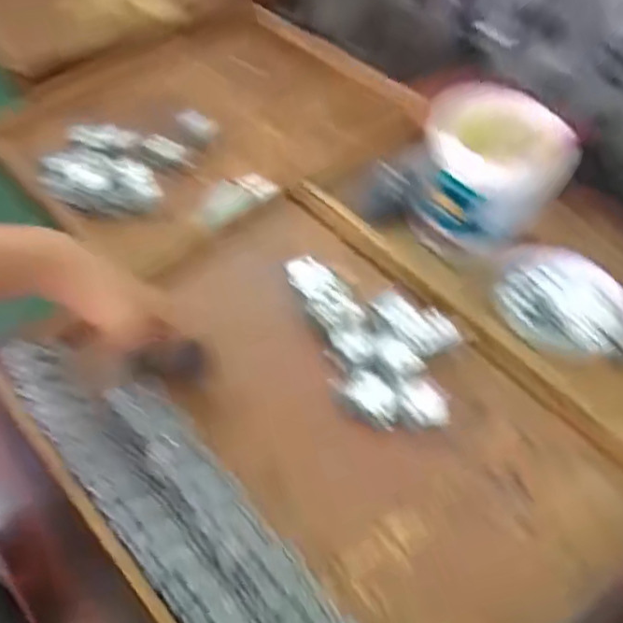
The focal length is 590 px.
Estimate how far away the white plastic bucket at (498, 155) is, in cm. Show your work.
Edges: (478, 82), (478, 249)
Actual size ≈ 17.4 cm
Size in pixels = 249 - 82 = 167 px
Distance = focal length × actual size / size in pixels = 590 × 17.4 / 167 = 61.5 cm
